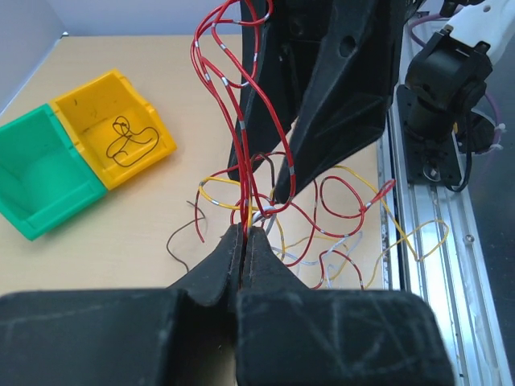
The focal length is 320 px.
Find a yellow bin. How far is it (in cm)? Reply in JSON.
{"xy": [118, 133], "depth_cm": 53.7}
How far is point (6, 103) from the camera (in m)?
0.63
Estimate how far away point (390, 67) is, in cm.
15.9
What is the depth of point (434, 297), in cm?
36.1
